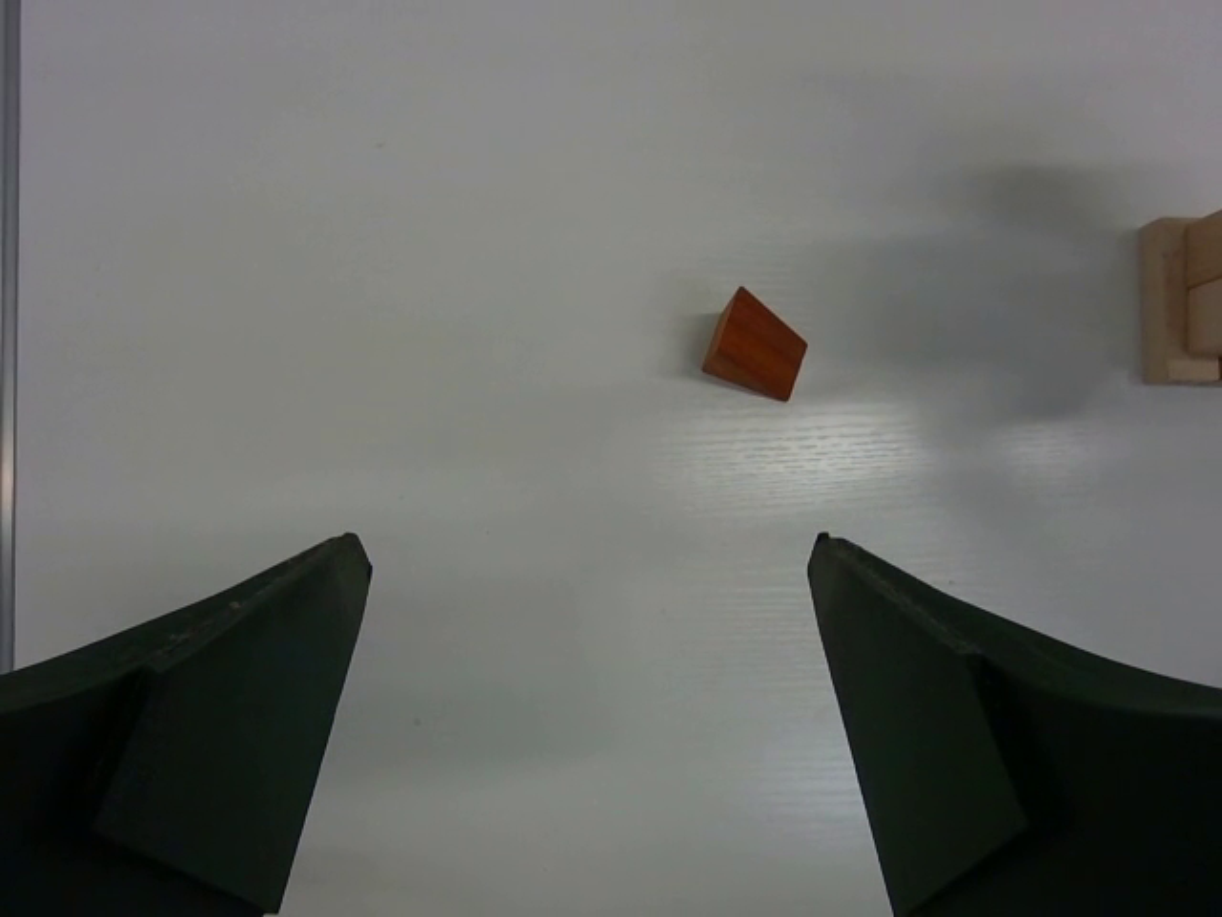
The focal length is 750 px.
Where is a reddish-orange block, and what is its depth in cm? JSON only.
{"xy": [757, 352], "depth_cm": 31.4}
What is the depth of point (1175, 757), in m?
0.053
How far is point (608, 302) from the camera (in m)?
0.338
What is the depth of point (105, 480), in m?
0.324
